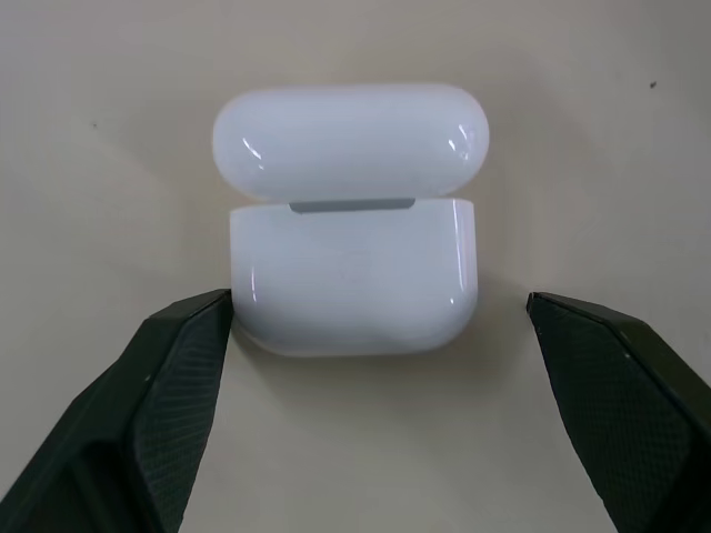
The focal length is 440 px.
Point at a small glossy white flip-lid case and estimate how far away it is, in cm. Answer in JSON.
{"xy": [359, 267], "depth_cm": 8.9}
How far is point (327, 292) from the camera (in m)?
0.089
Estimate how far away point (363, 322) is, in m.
0.089
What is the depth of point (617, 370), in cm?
6.9
